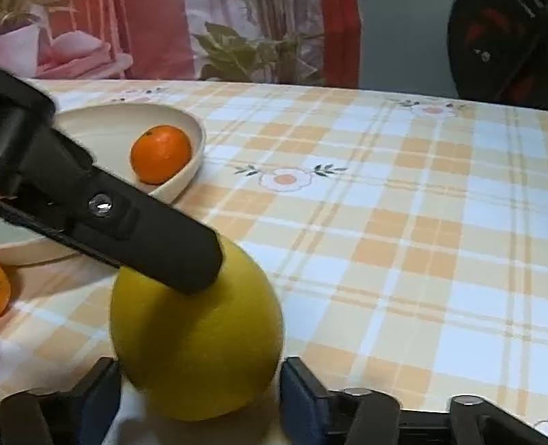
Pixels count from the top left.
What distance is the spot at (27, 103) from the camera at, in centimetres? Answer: 7.6 cm
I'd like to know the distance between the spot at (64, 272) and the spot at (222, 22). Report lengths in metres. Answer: 0.754 m
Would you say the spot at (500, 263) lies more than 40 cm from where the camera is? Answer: No
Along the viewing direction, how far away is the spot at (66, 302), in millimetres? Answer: 225 mm
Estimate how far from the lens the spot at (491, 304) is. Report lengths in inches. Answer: 8.1 in
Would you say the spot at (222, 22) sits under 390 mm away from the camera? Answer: No
